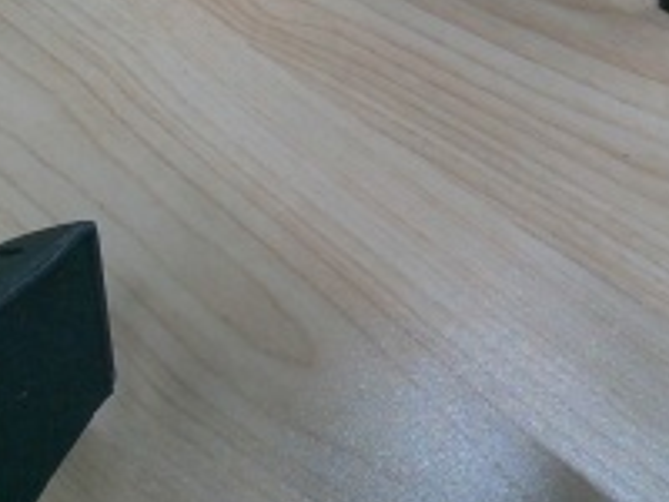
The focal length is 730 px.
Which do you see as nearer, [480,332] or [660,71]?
[480,332]

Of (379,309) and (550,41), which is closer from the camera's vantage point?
(379,309)

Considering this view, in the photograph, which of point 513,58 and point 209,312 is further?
point 513,58

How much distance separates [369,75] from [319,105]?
1.1 cm

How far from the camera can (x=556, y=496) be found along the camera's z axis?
7.8 cm

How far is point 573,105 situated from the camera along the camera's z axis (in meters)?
0.11

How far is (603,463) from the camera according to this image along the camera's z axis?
0.264 feet

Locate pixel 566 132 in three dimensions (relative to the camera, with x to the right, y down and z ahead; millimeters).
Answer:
(35, -18, 108)

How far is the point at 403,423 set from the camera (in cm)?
7.9

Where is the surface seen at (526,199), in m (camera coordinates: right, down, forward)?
(0.027, -0.007, 0.099)

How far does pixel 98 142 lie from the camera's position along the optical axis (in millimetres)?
93

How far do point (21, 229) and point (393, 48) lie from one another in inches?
2.33

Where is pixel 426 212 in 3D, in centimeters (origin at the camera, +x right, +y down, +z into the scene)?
(1.2, -0.5, 9.5)

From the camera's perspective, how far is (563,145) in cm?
10.6

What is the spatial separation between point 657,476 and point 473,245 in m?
0.03

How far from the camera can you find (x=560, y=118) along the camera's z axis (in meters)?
0.11

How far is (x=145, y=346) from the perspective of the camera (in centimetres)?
8.0

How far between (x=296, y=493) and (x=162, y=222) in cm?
3.5

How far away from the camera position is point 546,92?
0.11 m

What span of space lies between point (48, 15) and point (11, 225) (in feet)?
0.12

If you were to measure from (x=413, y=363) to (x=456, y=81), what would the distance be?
48 millimetres
